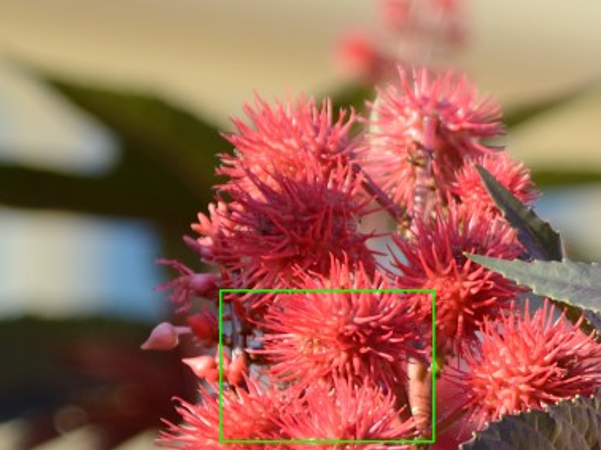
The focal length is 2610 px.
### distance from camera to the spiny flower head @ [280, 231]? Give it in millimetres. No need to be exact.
Roughly 446 mm.

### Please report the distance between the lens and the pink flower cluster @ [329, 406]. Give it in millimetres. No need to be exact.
Roughly 428 mm.

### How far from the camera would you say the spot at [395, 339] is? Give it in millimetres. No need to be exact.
Roughly 437 mm.

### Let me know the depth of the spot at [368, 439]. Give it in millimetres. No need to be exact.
Roughly 422 mm.

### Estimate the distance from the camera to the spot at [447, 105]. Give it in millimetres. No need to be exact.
Roughly 469 mm.

